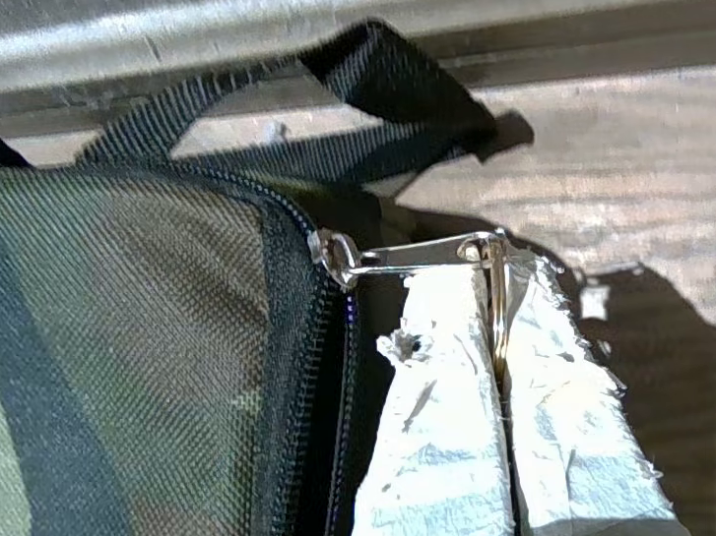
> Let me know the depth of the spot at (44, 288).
Estimated at 122 mm.
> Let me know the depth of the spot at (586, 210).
Estimated at 260 mm.
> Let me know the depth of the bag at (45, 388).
Estimated at 124 mm.
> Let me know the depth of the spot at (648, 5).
Estimated at 206 mm.
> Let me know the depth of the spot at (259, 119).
Estimated at 318 mm.
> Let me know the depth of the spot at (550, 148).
Estimated at 267 mm.
